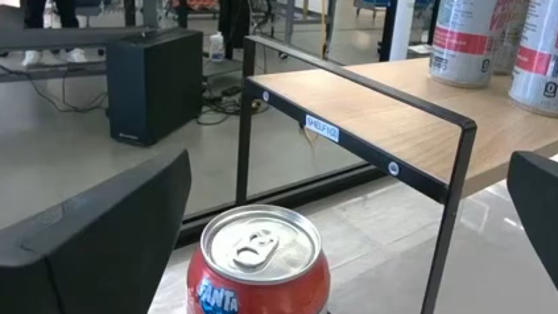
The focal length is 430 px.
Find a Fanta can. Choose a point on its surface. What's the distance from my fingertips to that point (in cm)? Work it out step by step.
Where the fingertips would meet: pixel (352, 169), depth ≈ 11.0 cm
Fanta can: pixel (253, 268), depth ≈ 17.7 cm
Ahead = object depth - fingertip depth = 17.7 - 11.0 = 6.7 cm
Right of the fingertips ≈ -3.4 cm
Down from the fingertips ≈ 5.3 cm
Distance = √(ahead² + right² + down²) = √(6.7² + (-3.4)² + 5.3²) = 9.2 cm
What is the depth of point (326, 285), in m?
0.189
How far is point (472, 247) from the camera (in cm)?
41.8
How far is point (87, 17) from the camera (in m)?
2.818
